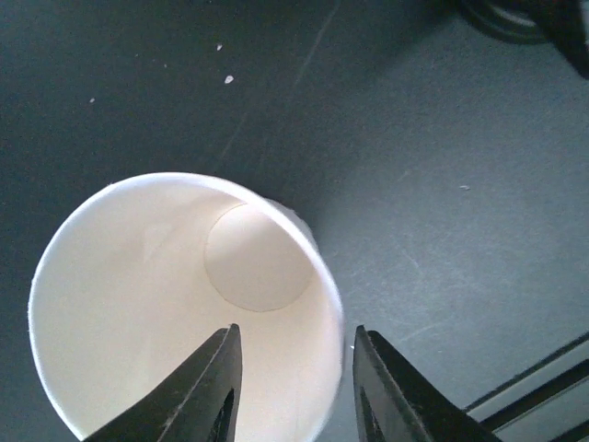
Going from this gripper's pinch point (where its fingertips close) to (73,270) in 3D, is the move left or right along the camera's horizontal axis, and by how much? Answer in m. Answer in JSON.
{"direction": "left", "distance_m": 0.069}

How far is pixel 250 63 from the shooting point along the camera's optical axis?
191 millimetres

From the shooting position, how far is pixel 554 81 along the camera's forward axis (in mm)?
177

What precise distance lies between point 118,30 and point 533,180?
23.5cm

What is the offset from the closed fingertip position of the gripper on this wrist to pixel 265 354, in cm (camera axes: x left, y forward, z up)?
(1.4, 6.7, -2.6)

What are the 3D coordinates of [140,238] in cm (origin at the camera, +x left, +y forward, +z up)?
(5.8, 13.5, -0.5)

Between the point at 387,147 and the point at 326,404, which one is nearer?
the point at 326,404

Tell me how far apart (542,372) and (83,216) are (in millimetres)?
232

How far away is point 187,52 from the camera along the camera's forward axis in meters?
0.194

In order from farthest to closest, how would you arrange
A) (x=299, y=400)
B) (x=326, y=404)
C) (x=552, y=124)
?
(x=552, y=124) → (x=299, y=400) → (x=326, y=404)

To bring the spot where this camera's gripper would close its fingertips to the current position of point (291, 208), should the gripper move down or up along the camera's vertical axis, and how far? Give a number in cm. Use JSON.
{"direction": "up", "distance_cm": 4.1}

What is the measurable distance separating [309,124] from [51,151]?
5.94 inches

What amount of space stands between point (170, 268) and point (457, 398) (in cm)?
17.2

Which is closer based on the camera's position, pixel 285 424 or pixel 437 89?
pixel 285 424

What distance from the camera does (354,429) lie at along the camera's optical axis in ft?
0.691

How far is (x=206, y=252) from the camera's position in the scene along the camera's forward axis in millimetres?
200

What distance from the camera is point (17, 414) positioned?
0.765 ft

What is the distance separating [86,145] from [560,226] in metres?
0.262

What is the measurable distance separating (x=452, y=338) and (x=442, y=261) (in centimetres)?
4.4

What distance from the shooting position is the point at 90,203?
0.094 metres

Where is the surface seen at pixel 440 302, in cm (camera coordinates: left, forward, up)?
(-7.9, 19.6, -4.3)

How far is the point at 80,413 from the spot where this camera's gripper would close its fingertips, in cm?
7.0

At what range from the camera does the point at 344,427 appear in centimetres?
21.1

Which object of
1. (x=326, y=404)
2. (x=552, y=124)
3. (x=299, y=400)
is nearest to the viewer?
(x=326, y=404)

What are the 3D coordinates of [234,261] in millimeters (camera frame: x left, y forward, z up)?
(34, 199, -21)

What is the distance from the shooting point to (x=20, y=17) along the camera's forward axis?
201mm

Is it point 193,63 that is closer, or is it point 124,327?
point 124,327
